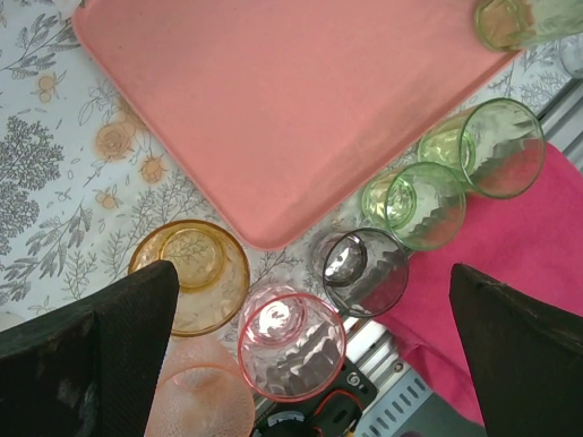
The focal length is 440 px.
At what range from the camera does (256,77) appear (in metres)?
0.396

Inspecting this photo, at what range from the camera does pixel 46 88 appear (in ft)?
1.196

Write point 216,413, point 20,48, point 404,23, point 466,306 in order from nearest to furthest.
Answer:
point 466,306 < point 216,413 < point 20,48 < point 404,23

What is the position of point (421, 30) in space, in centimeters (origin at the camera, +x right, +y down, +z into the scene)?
(12.7, -18.4, 42.6)

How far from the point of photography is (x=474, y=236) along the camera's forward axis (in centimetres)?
41.9

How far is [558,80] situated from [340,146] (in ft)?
0.862

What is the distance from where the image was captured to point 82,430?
9.1 centimetres

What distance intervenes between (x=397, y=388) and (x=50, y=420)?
0.428 m

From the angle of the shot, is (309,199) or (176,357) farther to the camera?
(309,199)

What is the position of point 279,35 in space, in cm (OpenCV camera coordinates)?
(-1.1, -16.5, 39.8)

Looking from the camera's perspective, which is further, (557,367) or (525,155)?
(525,155)

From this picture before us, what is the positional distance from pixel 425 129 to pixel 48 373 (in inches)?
16.19

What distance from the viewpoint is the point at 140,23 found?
373 millimetres

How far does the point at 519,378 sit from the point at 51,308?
0.381 m

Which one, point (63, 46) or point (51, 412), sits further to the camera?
point (63, 46)

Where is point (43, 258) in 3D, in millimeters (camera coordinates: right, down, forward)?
(-206, 33, 375)

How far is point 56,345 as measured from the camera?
0.269 feet

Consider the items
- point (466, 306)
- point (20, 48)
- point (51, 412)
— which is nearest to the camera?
point (51, 412)

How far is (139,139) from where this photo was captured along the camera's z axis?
1.256ft

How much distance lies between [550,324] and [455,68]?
40.3 centimetres

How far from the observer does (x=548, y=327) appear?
0.284 ft

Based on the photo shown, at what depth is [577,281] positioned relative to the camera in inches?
17.19

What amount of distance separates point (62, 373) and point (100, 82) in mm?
342
